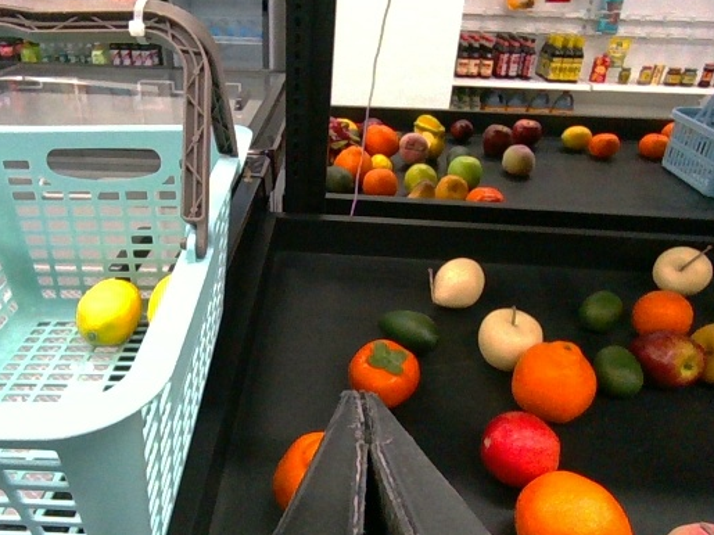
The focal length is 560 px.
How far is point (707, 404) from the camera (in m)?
0.697
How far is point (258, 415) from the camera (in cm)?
66.3
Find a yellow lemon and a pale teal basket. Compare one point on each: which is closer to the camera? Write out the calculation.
Yellow lemon: at (110, 311), depth ≈ 50.0 cm
Pale teal basket: at (46, 428), depth ≈ 18.4 cm
Comparison: 18.4 < 50.0
Closer to the camera: pale teal basket
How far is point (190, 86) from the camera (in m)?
0.284
